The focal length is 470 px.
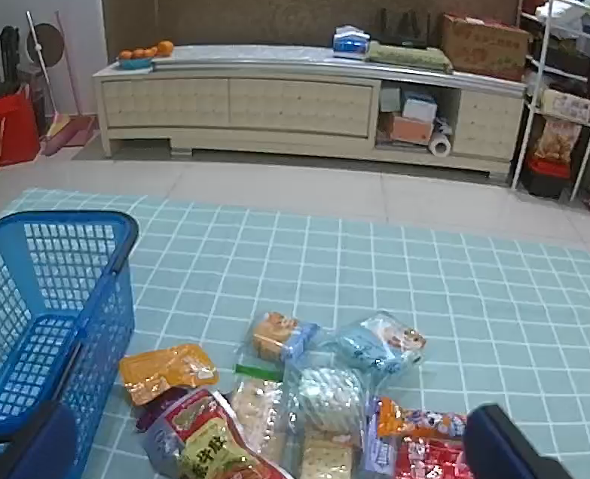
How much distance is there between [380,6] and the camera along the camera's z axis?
169.3 cm

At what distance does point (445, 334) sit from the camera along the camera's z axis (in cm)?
49.0

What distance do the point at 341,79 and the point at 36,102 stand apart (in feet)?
4.518

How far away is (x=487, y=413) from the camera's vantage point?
95 mm

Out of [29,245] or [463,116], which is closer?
[29,245]

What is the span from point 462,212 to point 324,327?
119.3 centimetres

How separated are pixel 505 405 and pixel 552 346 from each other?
12.1cm

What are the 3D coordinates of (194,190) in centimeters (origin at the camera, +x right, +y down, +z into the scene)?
(-35.3, -17.6, 159.5)

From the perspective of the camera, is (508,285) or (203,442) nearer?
(203,442)

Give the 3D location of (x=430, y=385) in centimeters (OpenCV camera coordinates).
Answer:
(13.6, 14.4, 43.0)

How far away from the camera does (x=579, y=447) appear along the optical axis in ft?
1.175

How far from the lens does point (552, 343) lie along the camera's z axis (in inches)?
18.80

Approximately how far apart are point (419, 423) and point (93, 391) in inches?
10.73

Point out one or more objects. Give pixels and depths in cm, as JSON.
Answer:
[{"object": "orange packet", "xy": [167, 368], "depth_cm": 42.5}, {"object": "red pouch", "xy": [227, 470], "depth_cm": 31.8}, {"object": "pale-blue packet", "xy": [378, 342], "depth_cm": 42.9}, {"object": "checked tablecloth", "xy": [495, 334], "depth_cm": 48.9}]

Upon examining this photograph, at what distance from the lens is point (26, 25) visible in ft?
5.836

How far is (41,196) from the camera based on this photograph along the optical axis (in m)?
0.712

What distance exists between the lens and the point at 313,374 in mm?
376

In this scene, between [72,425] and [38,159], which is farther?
[38,159]
